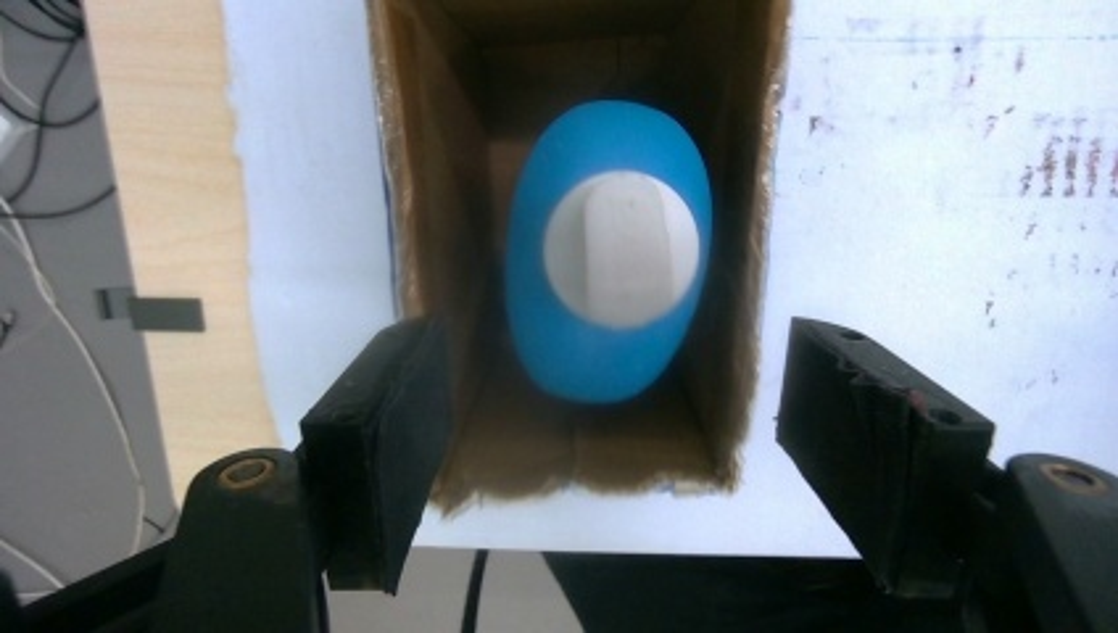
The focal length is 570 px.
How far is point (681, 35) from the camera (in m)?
0.238
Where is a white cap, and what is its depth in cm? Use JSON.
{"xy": [623, 233], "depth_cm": 11.3}
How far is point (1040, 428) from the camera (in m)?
0.332
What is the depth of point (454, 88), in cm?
21.2
